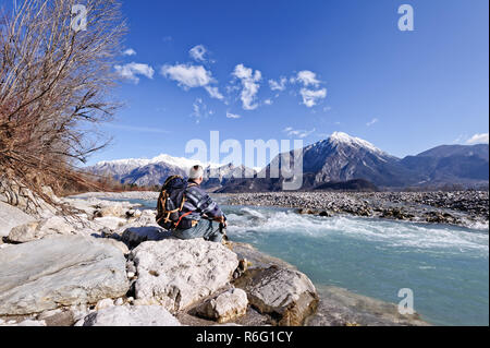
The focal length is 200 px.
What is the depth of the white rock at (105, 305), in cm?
235.5
